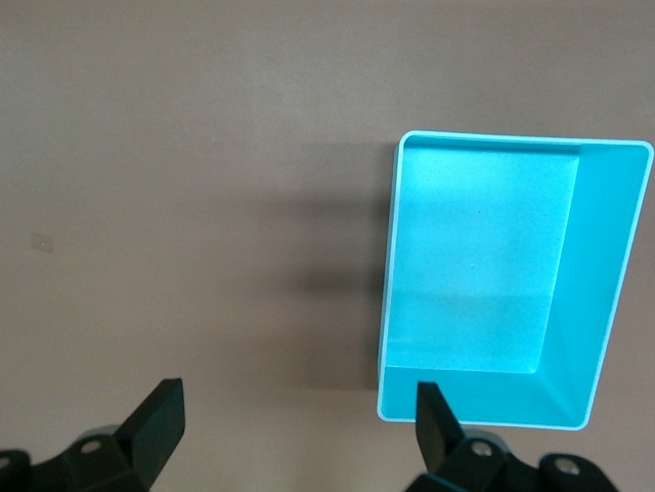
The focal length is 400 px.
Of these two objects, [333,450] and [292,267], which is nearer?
[292,267]

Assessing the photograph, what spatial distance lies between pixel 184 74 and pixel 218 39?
0.056m

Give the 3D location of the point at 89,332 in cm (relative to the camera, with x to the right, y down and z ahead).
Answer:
(-33.4, 11.8, 54.5)

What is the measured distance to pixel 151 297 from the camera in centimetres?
53.1

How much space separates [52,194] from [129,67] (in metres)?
0.190

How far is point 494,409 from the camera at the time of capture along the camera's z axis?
1.548ft

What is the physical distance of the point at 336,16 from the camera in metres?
0.445

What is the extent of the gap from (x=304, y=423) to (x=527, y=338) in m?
0.335

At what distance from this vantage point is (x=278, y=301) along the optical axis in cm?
52.8

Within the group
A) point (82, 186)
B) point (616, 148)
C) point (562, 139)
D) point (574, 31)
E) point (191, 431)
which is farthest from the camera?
point (191, 431)

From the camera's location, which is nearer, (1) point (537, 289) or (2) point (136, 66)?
(2) point (136, 66)

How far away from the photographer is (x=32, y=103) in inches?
18.65

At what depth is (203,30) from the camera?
0.451m

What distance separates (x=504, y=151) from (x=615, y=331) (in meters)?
0.295

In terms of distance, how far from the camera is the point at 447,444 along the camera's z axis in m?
0.113

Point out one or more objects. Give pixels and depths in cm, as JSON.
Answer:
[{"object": "blue box", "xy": [604, 287], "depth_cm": 43.0}]

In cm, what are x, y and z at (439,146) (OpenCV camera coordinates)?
(13.1, -12.2, 47.4)

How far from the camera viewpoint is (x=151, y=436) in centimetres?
12.2
